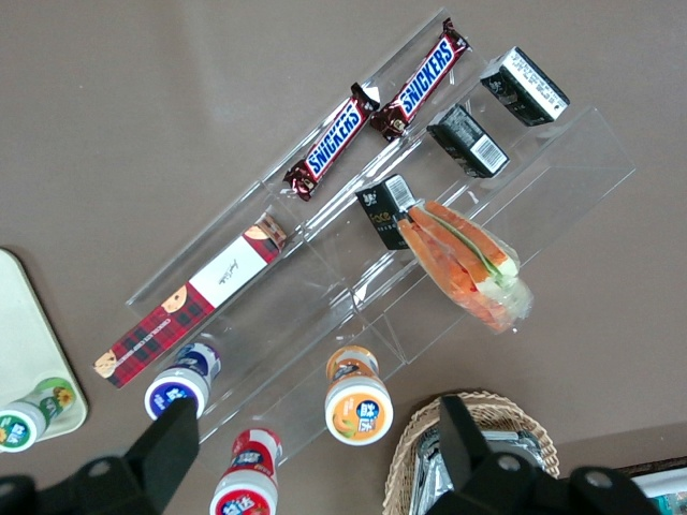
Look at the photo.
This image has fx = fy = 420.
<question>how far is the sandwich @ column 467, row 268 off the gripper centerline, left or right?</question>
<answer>From here, 9.6 centimeters right.</answer>
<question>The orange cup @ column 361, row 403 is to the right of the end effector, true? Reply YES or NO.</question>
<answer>YES</answer>
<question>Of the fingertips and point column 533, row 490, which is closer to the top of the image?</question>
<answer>The fingertips are nearer the top of the image than point column 533, row 490.</answer>
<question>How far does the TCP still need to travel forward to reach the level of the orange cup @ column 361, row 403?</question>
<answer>Roughly 16.3 centimeters.</answer>
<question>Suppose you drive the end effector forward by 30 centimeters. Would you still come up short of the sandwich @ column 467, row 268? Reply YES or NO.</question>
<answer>NO</answer>
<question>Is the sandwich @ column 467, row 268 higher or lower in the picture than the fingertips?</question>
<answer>In the picture, the sandwich @ column 467, row 268 appears higher than the fingertips.</answer>
